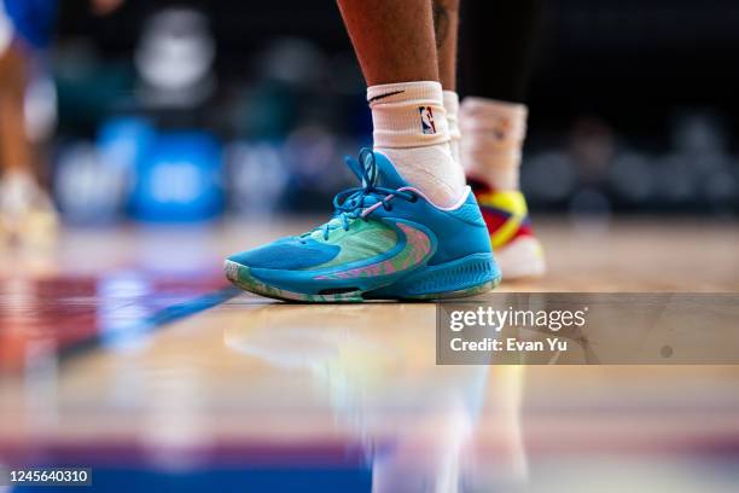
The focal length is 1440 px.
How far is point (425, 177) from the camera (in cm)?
165.3
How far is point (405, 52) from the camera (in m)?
1.62
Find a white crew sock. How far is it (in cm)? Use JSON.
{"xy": [417, 137], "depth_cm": 165.1}
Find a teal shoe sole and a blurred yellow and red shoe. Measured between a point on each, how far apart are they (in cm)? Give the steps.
Teal shoe sole: at (403, 289), depth ≈ 167.0 cm
Blurred yellow and red shoe: at (510, 231), depth ≈ 201.1 cm
Difference in the image plane ≈ 17.2 cm
Depth difference = 201.1 − 167.0 = 34.1 cm
Distance = √(difference in the image plane² + depth difference²) = √(17.2² + 34.1²) = 38.2 cm
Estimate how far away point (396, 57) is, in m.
1.62
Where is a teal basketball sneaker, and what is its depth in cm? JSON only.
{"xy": [377, 248], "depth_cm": 164.4}
